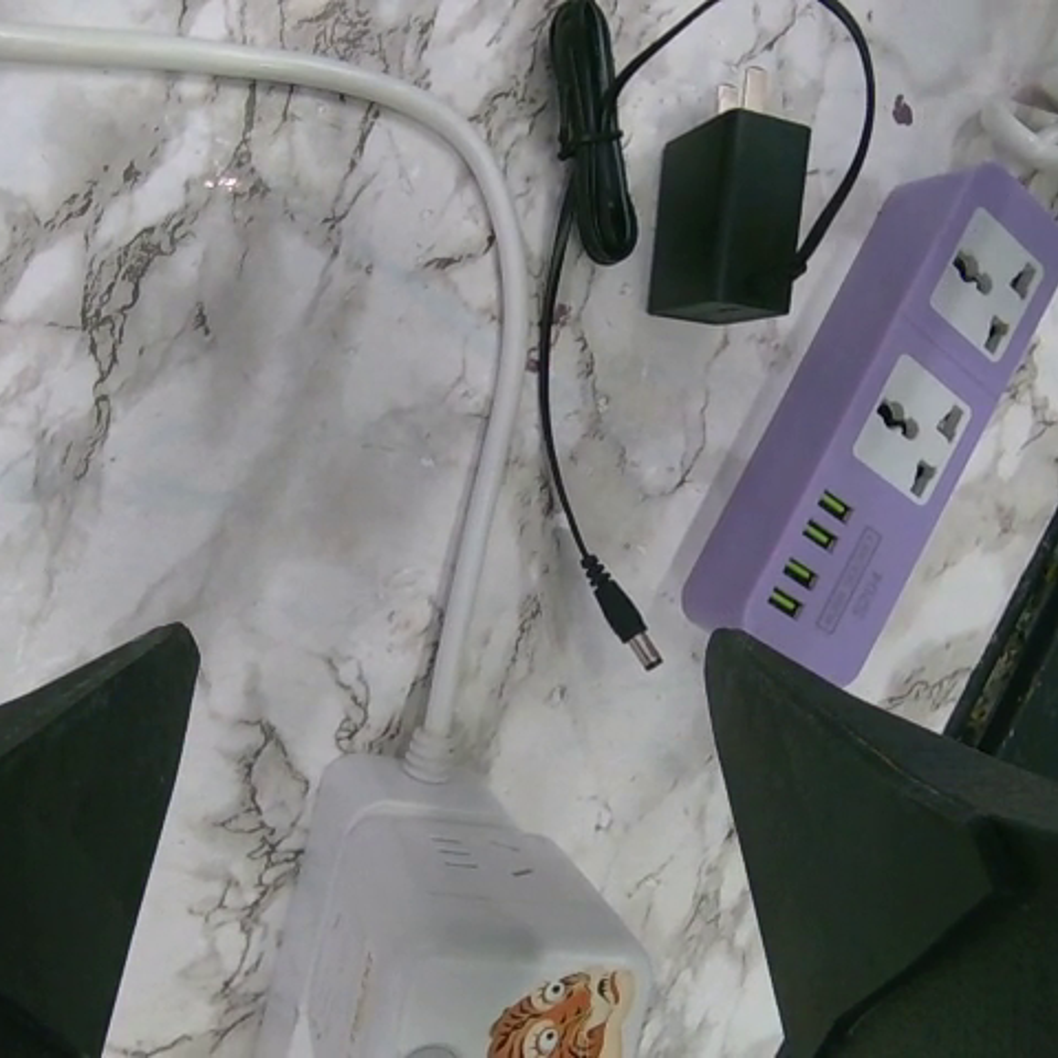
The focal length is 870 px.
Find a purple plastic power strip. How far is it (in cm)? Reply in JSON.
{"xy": [812, 552], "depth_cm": 24.5}
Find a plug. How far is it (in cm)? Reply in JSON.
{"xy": [732, 175], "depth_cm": 21.7}
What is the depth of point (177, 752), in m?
0.14
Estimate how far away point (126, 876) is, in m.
0.12
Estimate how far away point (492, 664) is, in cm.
24.9
